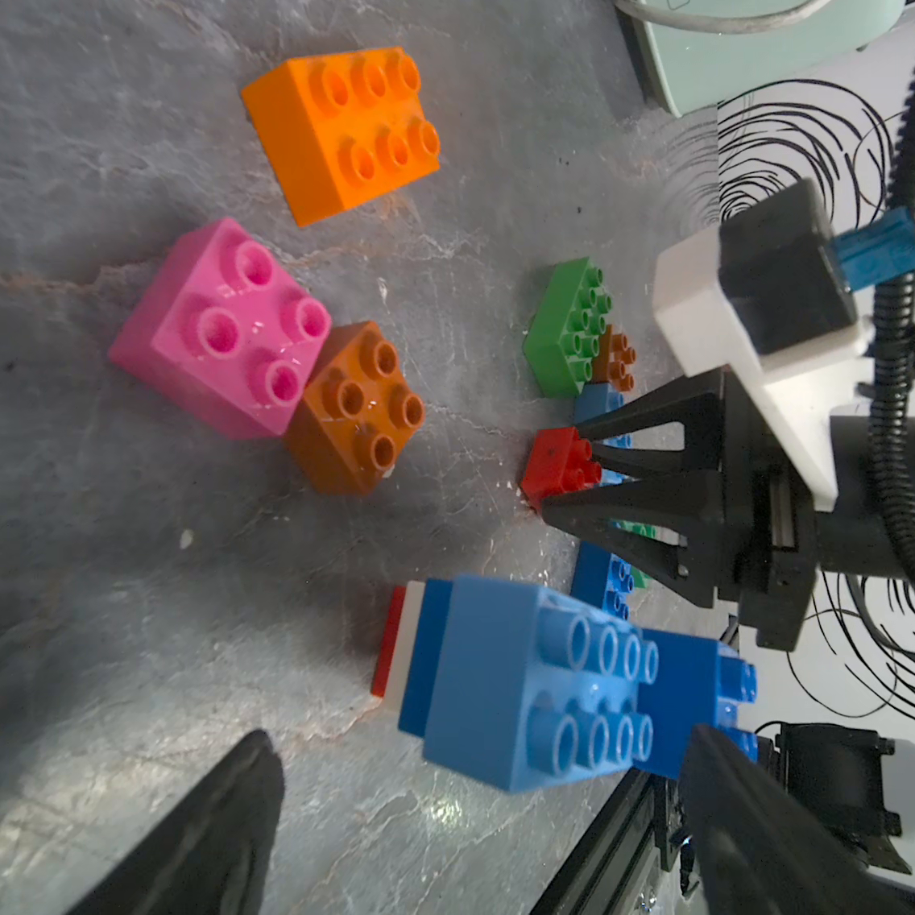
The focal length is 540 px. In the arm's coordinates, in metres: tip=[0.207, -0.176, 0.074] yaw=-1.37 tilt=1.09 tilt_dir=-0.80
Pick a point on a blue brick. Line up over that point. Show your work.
Blue brick: pixel (535, 722)
Going straight down, the gripper lands at: (478, 743)
Gap right in the image ≈ 0.003 m
Gap up in the image ≈ 0.005 m
Image right, in the arm's axes = (cos(yaw), sin(yaw)) = (cos(-1.37), sin(-1.37)) = (0.199, -0.980)
Image up, in the arm's axes = (-sin(yaw), cos(yaw)) = (0.980, 0.199)
Move = gap right * image right + gap up * image up = 0.003 * (0.199, -0.980) + 0.005 * (0.980, 0.199) = (0.005, -0.002) m
Goal = tip + move = (0.207, -0.176) + (0.005, -0.002) = (0.212, -0.178) m
Distance to move = sqrt(0.005^2 + (-0.002)^2) = 0.005 m
Already lined up (within 0.02 m)? 0.005 < 0.02, so yes
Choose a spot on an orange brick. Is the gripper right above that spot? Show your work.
Orange brick: pixel (347, 138)
Going straight down, the gripper lands at: (478, 743)
Gap right in the image ≈ 0.016 m (measured in the arm's xy plane; from this camera angle, the point appears left of the landing spot)
Gap up in the image ≈ 0.124 m
Image right, in the arm's axes = (cos(yaw), sin(yaw)) = (cos(-1.37), sin(-1.37)) = (0.199, -0.980)
Image up, in the arm's axes = (-sin(yaw), cos(yaw)) = (0.980, 0.199)
Move = gap right * image right + gap up * image up = 0.016 * (0.199, -0.980) + 0.124 * (0.980, 0.199) = (0.125, 0.009) m
Goal = tip + move = (0.207, -0.176) + (0.125, 0.009) = (0.332, -0.167) m
Distance to move = sqrt(0.125^2 + 0.009^2) = 0.125 m
Lined up (within 0.02 m)? 0.125 >= 0.02, so no
